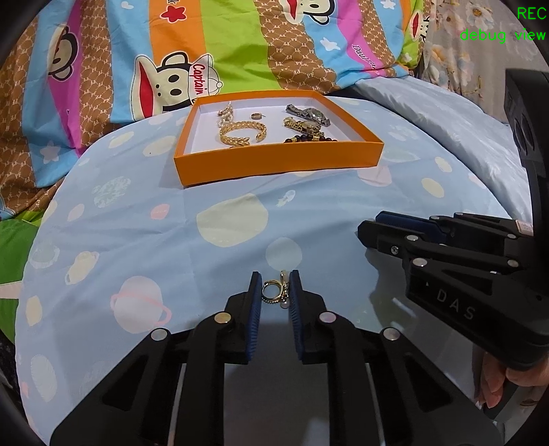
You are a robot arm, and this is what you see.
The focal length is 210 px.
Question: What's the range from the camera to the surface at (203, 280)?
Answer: 5.0 inches

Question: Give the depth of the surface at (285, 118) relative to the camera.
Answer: 11.4 inches

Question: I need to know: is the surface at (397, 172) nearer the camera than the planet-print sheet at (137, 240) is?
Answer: no

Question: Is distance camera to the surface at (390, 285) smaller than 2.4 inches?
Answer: no

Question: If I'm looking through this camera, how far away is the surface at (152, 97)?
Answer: 13.8 inches

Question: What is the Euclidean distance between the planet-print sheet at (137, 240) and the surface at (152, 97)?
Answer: 15.4 inches

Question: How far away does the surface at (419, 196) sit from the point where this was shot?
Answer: 7.3 inches

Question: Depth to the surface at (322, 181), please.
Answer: 7.5 inches

